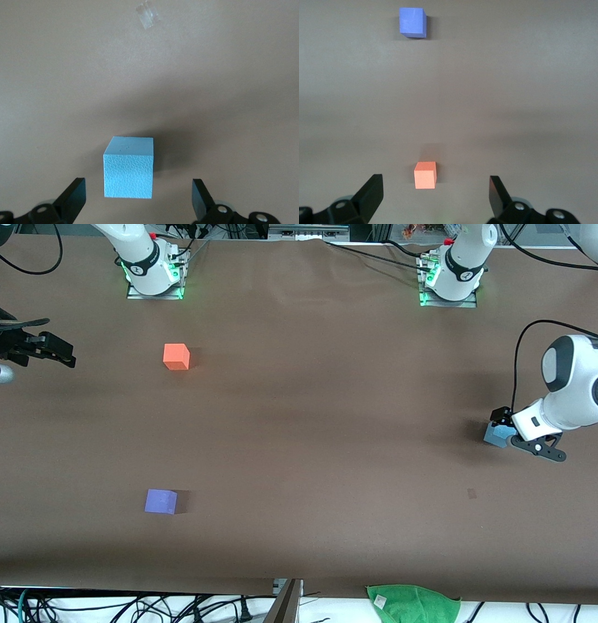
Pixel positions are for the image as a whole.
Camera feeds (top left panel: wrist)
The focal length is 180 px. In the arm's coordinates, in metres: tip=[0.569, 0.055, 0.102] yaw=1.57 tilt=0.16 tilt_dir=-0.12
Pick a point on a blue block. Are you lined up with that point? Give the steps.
Blue block: pixel (129, 173)
Going straight down, the gripper lands at: (143, 153)
Error right in the picture ~ -0.018 m
Error up in the picture ~ -0.024 m
Picture right, in the arm's axes = (cos(yaw), sin(yaw)) = (cos(1.57), sin(1.57)) = (0.001, 1.000)
Picture up, in the arm's axes = (-sin(yaw), cos(yaw)) = (-1.000, 0.001)
Move = error right * picture right + error up * picture up = -0.018 * (0.001, 1.000) + (-0.024) * (-1.000, 0.001) = (0.024, -0.018) m
Goal = tip + move = (0.569, 0.055) + (0.024, -0.018) = (0.593, 0.037) m
Distance to move = sqrt(0.024**2 + (-0.018)**2) = 0.030 m
Lined up (within 0.02 m)? 0.030 >= 0.02, so no
